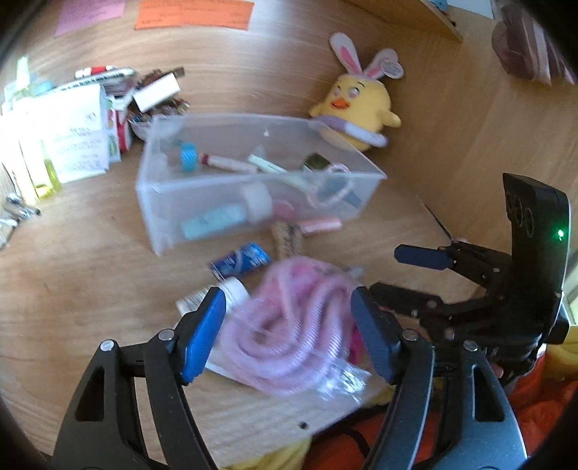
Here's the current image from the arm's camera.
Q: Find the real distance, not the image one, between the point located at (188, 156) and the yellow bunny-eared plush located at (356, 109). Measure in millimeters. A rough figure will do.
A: 310 millimeters
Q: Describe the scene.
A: A black gripper reaches over a cluttered wooden surface, with a bundled pink item in clear wrapping between its fingers. Behind it are a translucent plastic bin of small items and a yellow plush toy with bunny ears. Papers and other small things sit on the left.
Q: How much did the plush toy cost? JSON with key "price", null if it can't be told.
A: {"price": null}
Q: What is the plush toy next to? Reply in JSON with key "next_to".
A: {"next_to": "clear plastic bin"}
